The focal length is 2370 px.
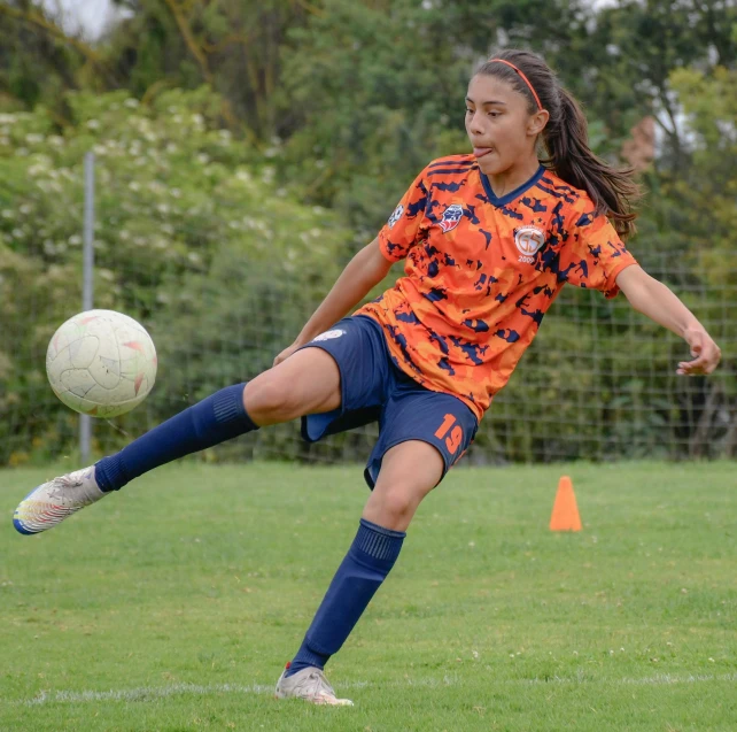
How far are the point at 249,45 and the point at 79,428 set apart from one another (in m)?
23.7

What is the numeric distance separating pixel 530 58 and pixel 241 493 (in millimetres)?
11986

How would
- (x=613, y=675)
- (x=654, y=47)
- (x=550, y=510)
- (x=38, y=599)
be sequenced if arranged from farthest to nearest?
1. (x=654, y=47)
2. (x=550, y=510)
3. (x=38, y=599)
4. (x=613, y=675)

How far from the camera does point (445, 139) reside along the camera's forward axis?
34.7 meters

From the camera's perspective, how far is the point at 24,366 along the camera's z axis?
26812mm

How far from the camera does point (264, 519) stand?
17.7 metres

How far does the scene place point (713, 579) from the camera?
42.3 feet

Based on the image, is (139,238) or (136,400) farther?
(139,238)

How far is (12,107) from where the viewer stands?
4422cm

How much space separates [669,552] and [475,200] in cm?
624

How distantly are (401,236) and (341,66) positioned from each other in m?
31.5

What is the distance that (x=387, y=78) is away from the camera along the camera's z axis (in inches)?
1495

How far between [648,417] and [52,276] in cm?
693

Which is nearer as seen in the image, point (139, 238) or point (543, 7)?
point (139, 238)

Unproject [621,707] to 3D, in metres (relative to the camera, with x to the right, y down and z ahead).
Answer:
(0.85, 1.14, 7.93)

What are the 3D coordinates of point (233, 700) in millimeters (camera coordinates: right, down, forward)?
(-477, 1181, 8367)

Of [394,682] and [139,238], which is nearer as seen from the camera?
[394,682]

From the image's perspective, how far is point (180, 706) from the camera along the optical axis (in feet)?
27.0

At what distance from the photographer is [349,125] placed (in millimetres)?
39812

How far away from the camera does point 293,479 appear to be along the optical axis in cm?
2316

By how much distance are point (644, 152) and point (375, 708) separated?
2676cm

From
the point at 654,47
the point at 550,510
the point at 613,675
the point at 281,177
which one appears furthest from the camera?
the point at 281,177

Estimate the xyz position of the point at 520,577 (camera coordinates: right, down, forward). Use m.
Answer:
(0.87, 1.21, 13.53)
